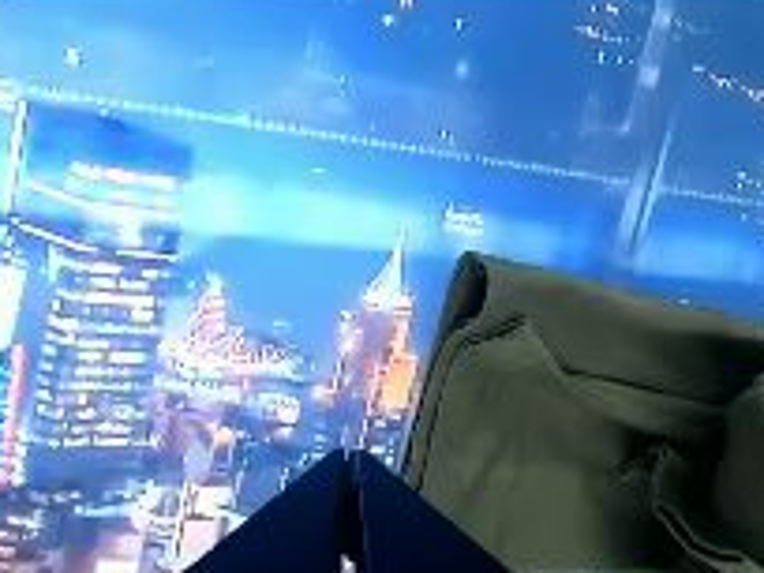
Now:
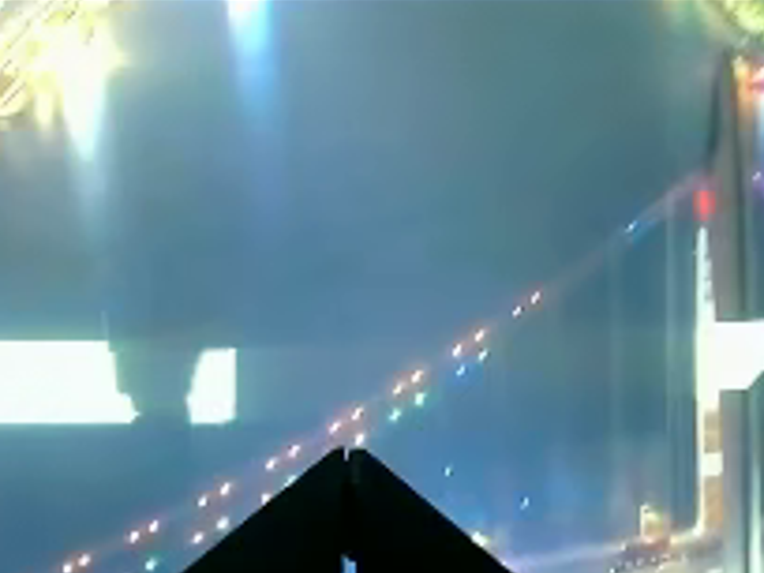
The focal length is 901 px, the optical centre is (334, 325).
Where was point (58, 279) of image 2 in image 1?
out of view
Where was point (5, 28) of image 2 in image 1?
out of view
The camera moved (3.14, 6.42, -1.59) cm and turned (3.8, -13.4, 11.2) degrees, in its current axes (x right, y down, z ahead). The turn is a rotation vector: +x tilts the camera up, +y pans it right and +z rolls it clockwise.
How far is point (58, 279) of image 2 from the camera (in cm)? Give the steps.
Same point in image 1: out of view, so can't triangulate
Depth ≈ 38.6 cm
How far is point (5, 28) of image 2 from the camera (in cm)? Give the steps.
Same point in image 1: out of view, so can't triangulate
Depth ≈ 37.0 cm
